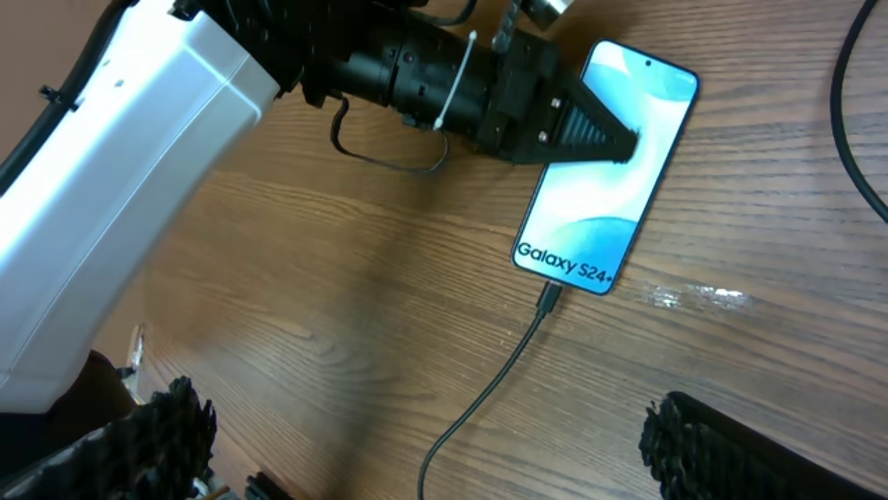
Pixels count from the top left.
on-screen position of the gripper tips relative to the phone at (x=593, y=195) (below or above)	below
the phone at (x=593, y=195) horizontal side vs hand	right
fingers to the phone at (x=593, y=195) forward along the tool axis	0.24 m
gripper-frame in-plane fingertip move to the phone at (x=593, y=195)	0.11 m right and 0.03 m down
